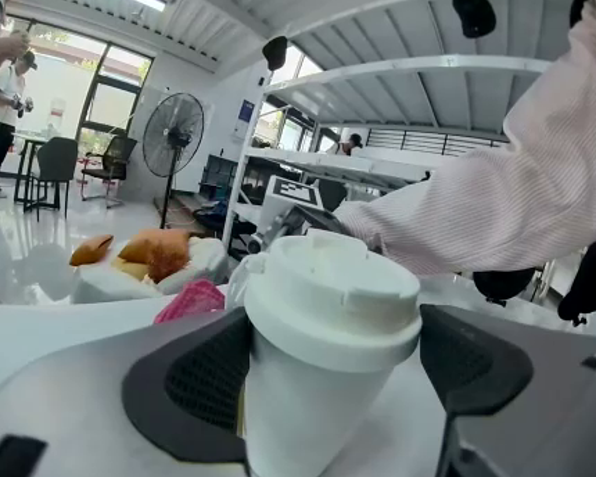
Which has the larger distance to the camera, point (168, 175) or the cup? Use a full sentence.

Of point (168, 175) and the cup, the one sitting further away is point (168, 175).

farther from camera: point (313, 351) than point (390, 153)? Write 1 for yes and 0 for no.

0

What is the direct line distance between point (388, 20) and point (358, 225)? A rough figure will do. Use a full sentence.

distance from point (388, 20) to point (358, 225) is roughly 123 centimeters

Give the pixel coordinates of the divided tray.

I don't see any divided tray in this image.

